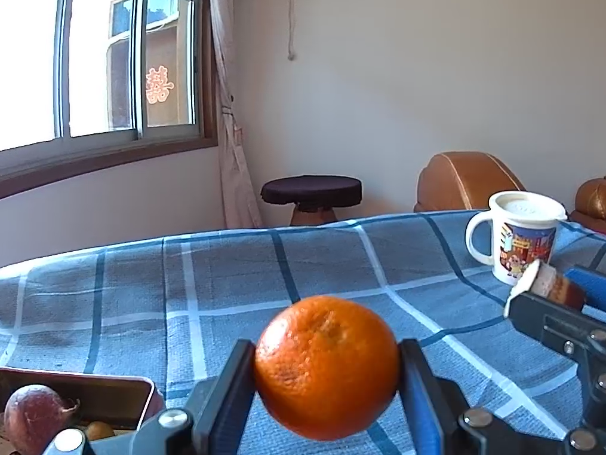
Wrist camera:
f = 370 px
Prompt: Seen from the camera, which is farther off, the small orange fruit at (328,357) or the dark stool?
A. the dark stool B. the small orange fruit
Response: A. the dark stool

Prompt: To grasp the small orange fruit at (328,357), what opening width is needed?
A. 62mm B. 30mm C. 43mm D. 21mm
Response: C. 43mm

